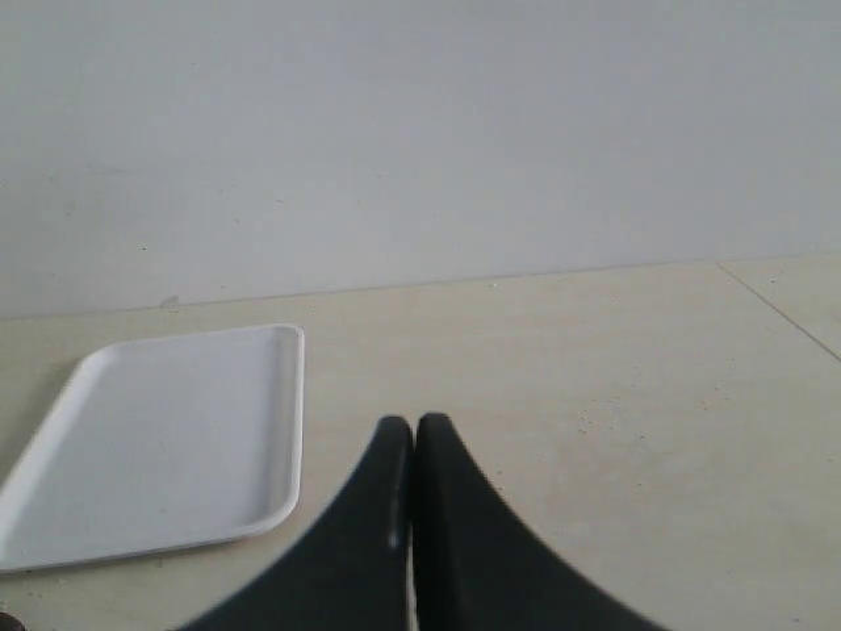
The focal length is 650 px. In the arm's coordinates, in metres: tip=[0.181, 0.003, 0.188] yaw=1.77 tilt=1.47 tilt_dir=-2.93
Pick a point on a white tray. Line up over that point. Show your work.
White tray: pixel (164, 447)
Spot straight below the gripper: below the image
Offset right in the image ≈ -0.197 m
Offset up in the image ≈ 0.276 m
Image right, in the arm's axes = (cos(yaw), sin(yaw)) = (cos(1.77), sin(1.77)) = (-0.198, 0.980)
Image up, in the arm's axes = (-sin(yaw), cos(yaw)) = (-0.980, -0.198)
Move = offset right × image right + offset up × image up = -0.197 × (-0.198, 0.980) + 0.276 × (-0.980, -0.198) = (-0.231, -0.248) m
Target = tip + move = (0.181, 0.003) + (-0.231, -0.248) = (-0.050, -0.245) m
Distance to move = √((-0.231)² + (-0.248)²) = 0.339 m
Lined up before moving (within 0.02 m)? 0.339 ≥ 0.02, so no
